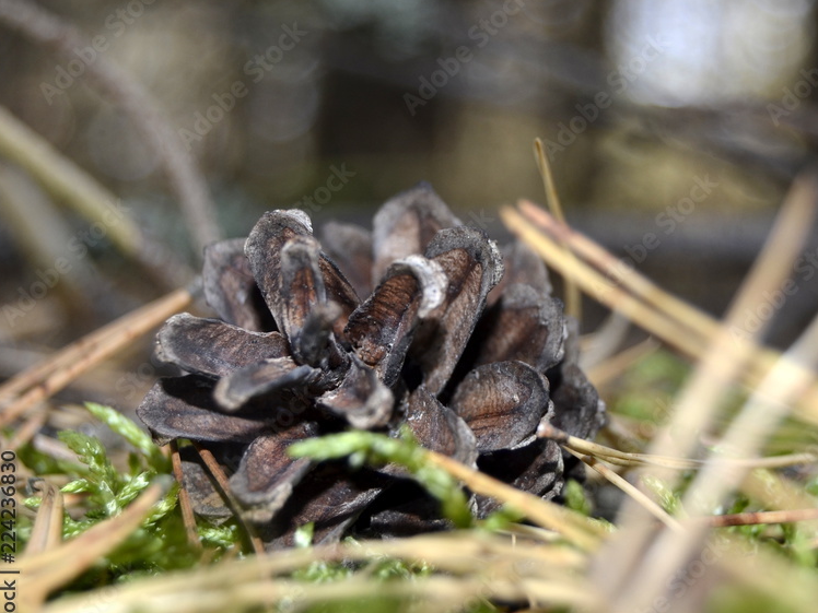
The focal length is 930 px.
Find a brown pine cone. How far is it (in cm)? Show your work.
Position in the image: (367, 368)
Endpoints: (144, 398), (571, 349)
Span in pixels = √((571 - 144)² + (398 - 349)²) = 430 px
Real span ≈ 3.8 cm
Depth = focal length · real span / span in pixels = 930 · 3.8 / 430 = 8.2 cm
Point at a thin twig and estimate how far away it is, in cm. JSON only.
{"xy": [783, 516], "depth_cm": 8.4}
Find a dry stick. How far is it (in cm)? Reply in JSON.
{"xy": [770, 410], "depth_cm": 8.8}
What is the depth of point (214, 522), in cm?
8.4
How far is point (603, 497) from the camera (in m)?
0.097
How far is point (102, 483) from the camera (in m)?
0.088
